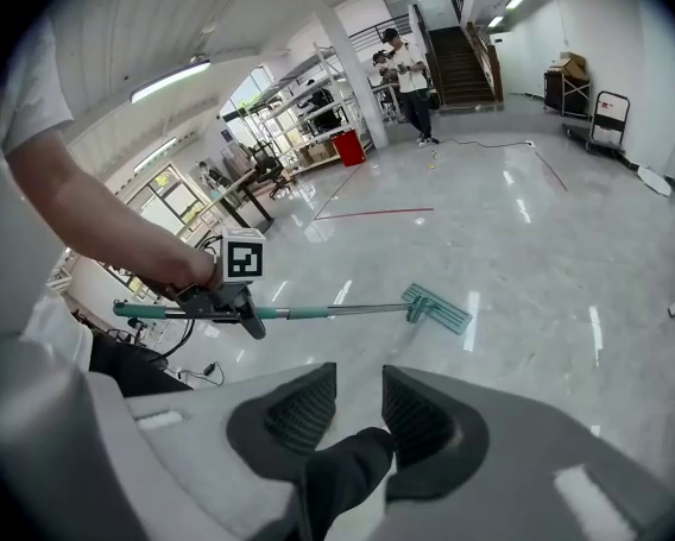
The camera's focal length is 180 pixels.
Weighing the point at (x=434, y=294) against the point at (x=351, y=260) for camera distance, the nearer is the point at (x=434, y=294).
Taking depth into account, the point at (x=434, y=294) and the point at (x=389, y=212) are 80cm apart.
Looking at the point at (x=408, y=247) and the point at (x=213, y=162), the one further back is the point at (x=213, y=162).
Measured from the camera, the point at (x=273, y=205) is 290cm away.
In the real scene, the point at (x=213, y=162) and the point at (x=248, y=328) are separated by 645cm, point to point.
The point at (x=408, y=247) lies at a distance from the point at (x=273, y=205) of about 258cm.
